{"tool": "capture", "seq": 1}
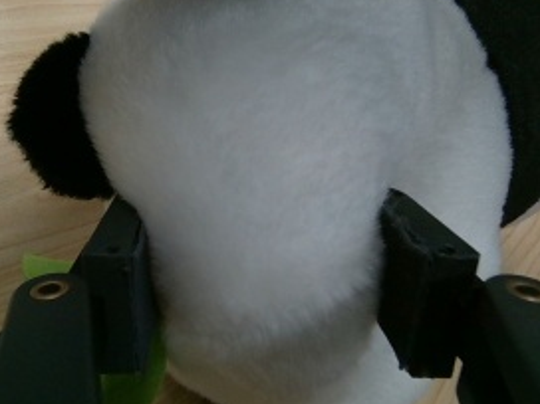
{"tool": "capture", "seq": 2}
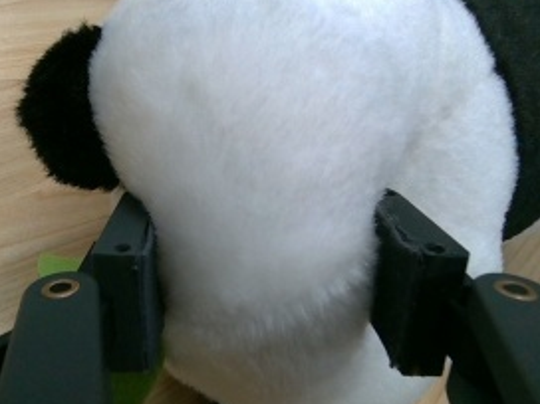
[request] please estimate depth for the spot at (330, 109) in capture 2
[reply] Approximately 0.088 metres.
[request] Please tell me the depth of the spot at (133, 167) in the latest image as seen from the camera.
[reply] Approximately 0.092 metres.
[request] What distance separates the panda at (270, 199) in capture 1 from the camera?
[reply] Approximately 0.094 metres.
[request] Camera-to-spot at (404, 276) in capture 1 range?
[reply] Approximately 0.080 metres.
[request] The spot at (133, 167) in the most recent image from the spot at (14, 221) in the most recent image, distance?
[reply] Approximately 0.072 metres.
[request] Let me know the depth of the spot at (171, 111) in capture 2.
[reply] Approximately 0.087 metres.
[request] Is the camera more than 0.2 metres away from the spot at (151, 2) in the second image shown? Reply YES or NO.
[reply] NO.
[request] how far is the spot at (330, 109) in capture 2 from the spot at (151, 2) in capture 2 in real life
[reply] Approximately 0.044 metres.
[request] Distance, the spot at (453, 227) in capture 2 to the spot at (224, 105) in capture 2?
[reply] Approximately 0.057 metres.
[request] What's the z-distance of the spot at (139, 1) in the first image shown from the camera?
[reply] Approximately 0.095 metres.
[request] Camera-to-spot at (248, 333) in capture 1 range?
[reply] Approximately 0.100 metres.
